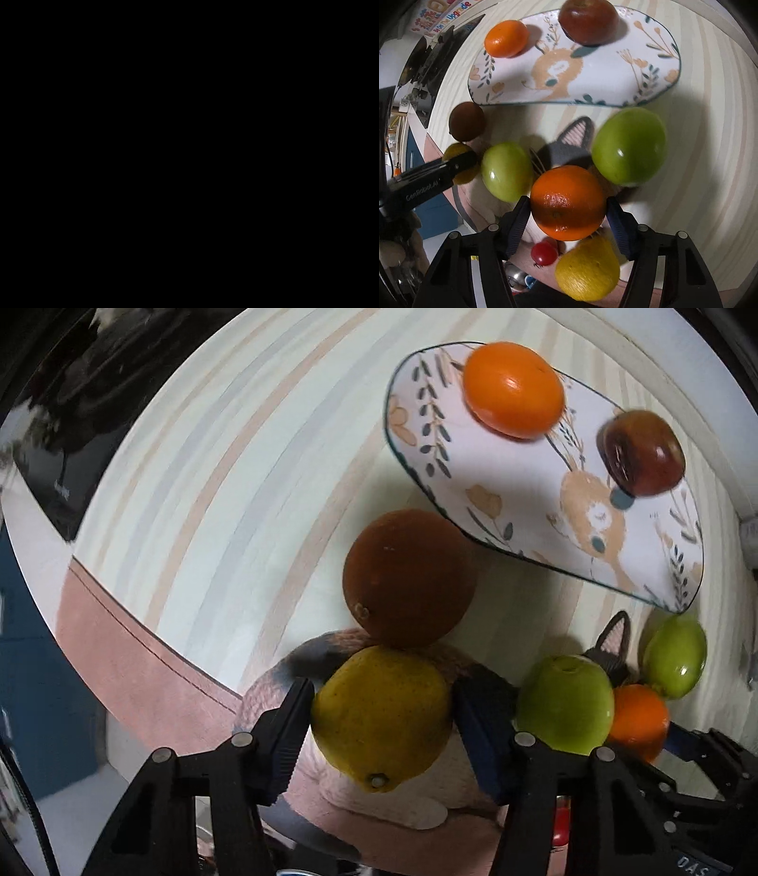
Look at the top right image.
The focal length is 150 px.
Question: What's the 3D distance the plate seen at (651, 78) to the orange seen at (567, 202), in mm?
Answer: Close to 132 mm.

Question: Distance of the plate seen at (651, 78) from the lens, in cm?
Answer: It's 10.5 cm away.

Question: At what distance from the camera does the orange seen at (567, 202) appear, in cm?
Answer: 9.3 cm, roughly.

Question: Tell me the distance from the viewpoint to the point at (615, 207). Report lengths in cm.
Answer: 9.2 cm, roughly.

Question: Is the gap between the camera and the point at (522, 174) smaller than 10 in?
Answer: Yes

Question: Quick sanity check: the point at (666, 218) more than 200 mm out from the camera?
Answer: No

